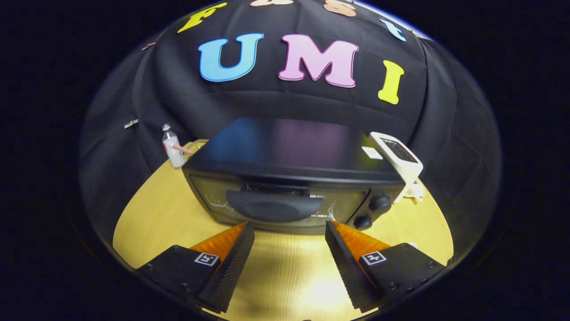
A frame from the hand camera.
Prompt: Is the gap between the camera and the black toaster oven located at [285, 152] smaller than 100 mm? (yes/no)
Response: No.

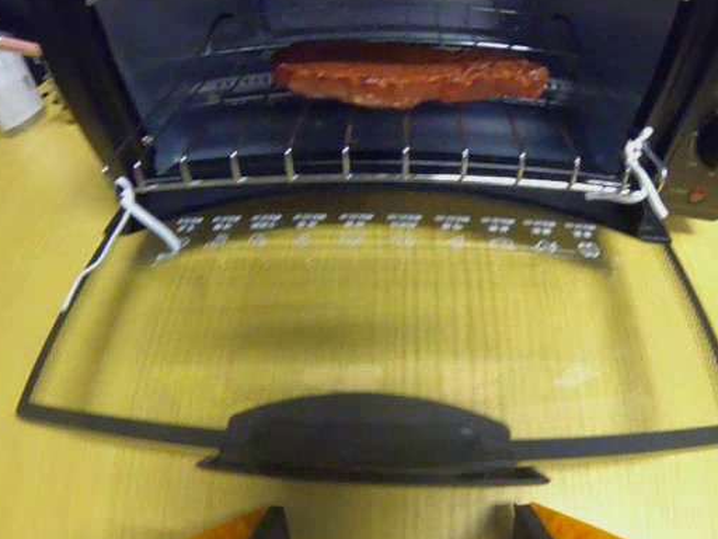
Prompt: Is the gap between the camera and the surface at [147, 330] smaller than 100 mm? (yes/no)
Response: No.

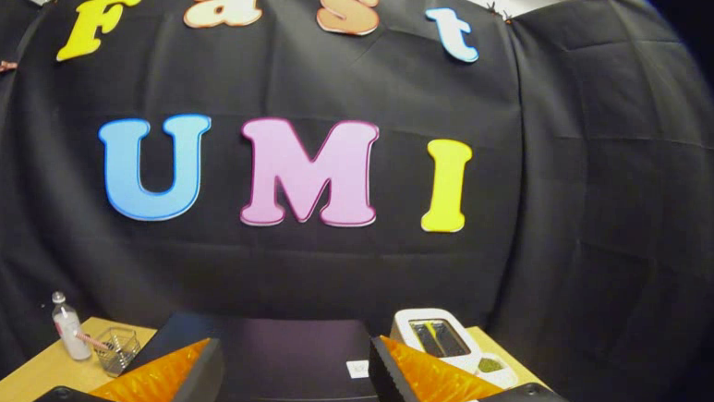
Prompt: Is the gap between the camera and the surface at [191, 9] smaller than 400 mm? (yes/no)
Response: No.

